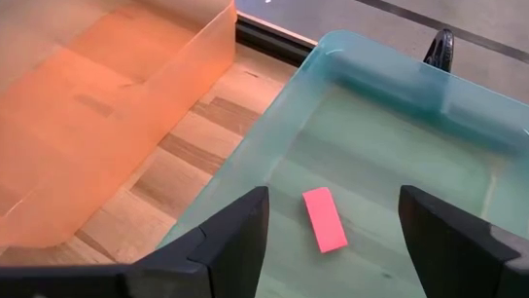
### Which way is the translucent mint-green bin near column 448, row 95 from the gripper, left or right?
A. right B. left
A.

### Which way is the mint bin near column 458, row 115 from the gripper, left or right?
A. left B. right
B.

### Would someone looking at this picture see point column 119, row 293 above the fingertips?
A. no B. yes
A.

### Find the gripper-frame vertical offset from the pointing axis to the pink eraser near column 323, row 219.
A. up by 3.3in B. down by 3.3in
B.

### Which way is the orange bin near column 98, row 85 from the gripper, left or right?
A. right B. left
B.

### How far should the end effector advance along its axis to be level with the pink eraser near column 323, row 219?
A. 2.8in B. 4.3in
B.

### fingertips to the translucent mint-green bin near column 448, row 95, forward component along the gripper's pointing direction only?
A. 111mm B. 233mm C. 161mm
C.

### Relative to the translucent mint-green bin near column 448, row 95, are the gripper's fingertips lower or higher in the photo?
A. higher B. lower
B.

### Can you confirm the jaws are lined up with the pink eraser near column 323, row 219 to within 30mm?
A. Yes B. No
B.

